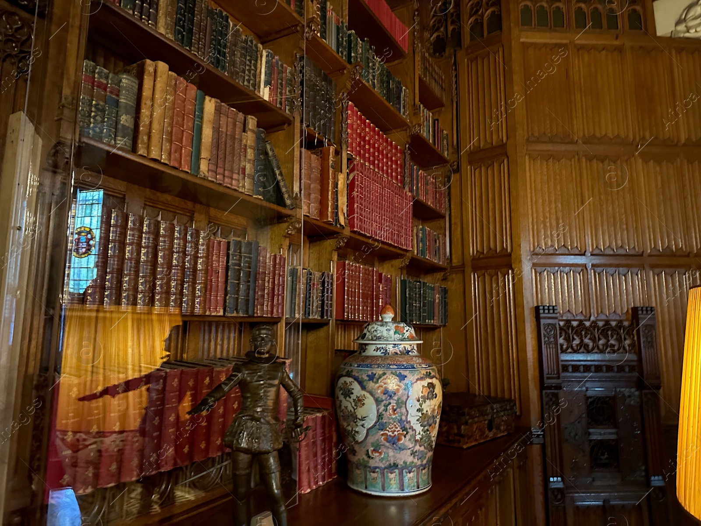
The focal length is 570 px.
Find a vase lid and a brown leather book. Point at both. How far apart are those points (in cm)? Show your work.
Vase lid: pixel (387, 330), depth ≈ 191.5 cm
Brown leather book: pixel (158, 110), depth ≈ 158.1 cm
Gap across the image ≈ 91.8 cm
Depth gap = 191.5 − 158.1 = 33.4 cm
Straight-line distance = √(gap across the image² + depth gap²) = √(91.8² + 33.4²) = 97.7 cm
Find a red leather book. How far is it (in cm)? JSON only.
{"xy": [154, 422], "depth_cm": 146.1}
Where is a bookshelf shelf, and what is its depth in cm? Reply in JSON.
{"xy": [174, 181], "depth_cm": 167.7}
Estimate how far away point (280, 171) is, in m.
2.061
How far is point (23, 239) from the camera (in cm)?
125.3
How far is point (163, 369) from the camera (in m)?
1.487
